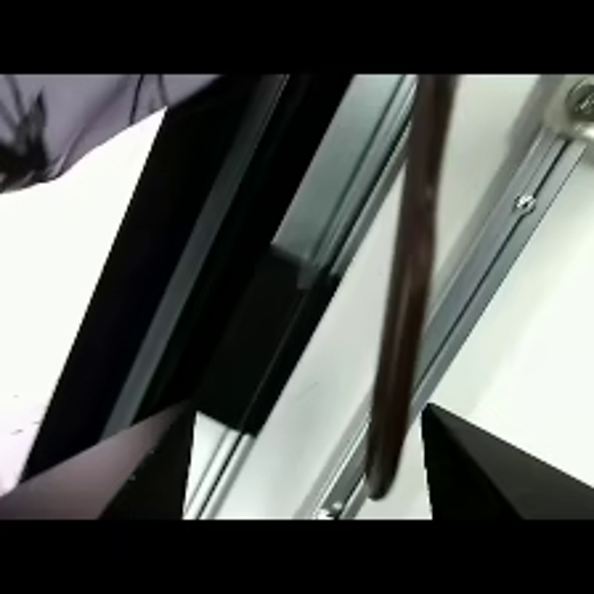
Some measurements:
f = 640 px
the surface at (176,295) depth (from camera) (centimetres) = 34.6
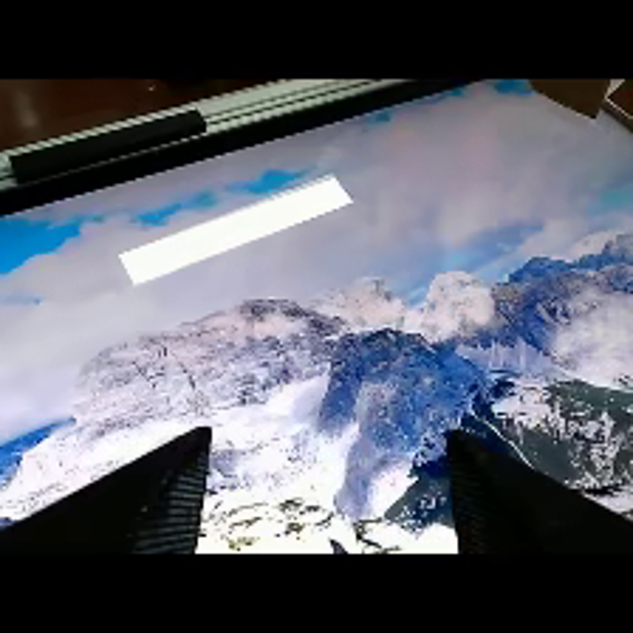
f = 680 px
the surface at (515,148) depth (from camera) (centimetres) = 99.8
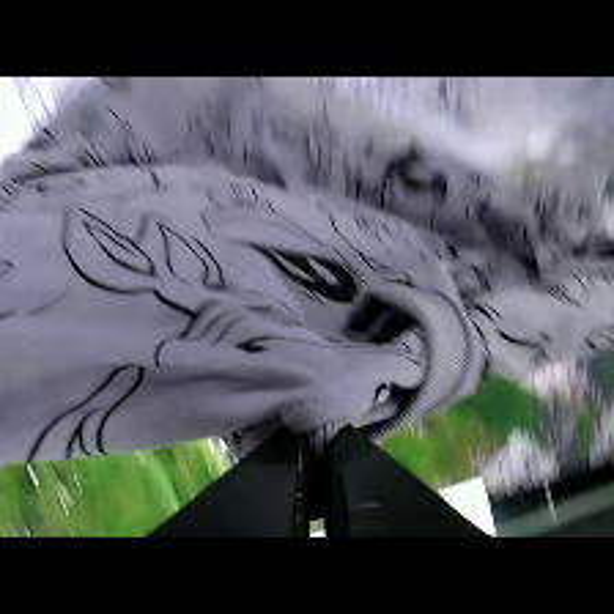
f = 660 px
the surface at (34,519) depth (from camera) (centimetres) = 44.8
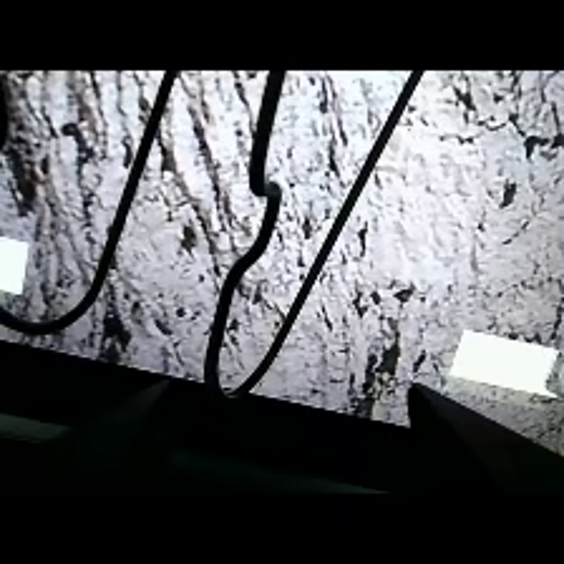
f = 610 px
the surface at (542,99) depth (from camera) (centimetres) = 23.7
